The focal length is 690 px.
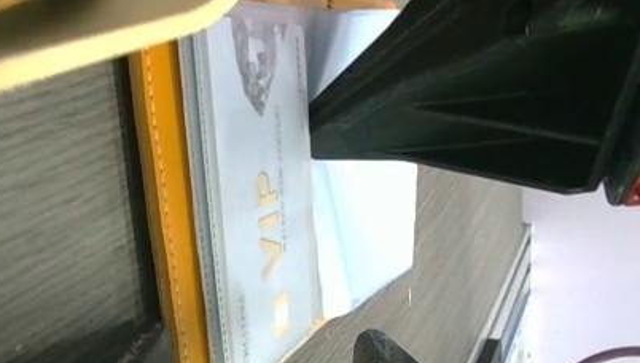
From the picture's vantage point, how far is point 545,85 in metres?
0.175

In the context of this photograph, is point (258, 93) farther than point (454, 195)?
No

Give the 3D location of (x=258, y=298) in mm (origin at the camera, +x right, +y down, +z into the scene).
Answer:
(-15, 29, 168)

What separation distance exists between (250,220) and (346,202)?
0.057 metres

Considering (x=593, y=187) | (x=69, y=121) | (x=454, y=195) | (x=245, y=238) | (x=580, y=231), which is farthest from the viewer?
(x=580, y=231)

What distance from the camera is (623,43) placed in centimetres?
15.0

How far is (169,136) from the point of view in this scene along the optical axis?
0.467 feet

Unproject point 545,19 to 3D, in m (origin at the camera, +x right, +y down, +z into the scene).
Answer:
(0.043, -0.031, 0.140)

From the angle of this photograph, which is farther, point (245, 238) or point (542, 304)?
point (542, 304)

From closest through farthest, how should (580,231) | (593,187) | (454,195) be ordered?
(593,187)
(454,195)
(580,231)

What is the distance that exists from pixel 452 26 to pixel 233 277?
0.250ft

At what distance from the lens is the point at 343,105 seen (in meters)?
0.190

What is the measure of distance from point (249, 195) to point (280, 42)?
4.3 centimetres

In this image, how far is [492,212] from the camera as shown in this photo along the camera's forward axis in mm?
519

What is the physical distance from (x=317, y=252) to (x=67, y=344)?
0.091 metres

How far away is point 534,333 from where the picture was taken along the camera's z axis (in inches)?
28.73

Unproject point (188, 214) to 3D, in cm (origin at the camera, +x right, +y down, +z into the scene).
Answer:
(-2.9, 0.7, 14.8)

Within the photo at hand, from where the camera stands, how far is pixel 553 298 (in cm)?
71.0

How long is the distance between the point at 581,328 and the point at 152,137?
2.170 ft

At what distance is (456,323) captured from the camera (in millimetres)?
422

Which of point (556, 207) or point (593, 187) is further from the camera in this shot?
point (556, 207)

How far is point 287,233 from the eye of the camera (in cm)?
18.2

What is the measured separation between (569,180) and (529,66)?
3.7 centimetres
